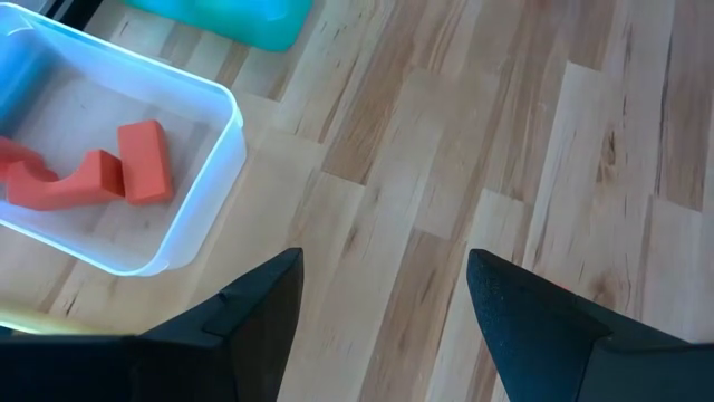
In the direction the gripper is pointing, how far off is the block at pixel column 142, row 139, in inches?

6.5 in.

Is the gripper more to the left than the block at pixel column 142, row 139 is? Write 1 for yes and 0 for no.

0

